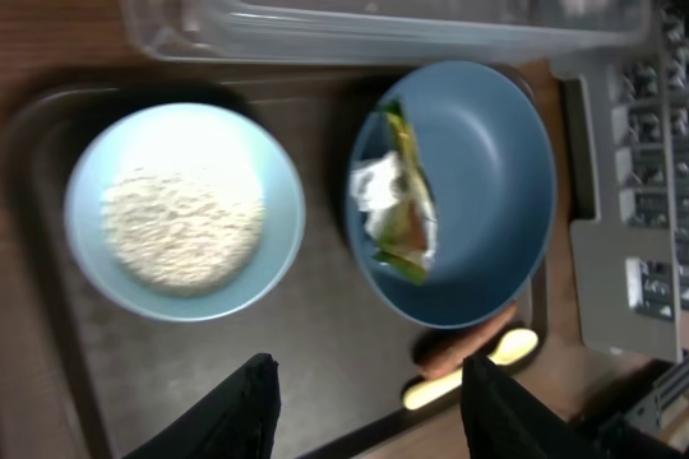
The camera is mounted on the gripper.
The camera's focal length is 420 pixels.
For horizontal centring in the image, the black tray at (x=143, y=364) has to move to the right.
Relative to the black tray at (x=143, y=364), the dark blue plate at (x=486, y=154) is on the right in the image.
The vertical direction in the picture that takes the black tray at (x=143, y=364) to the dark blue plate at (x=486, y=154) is up.
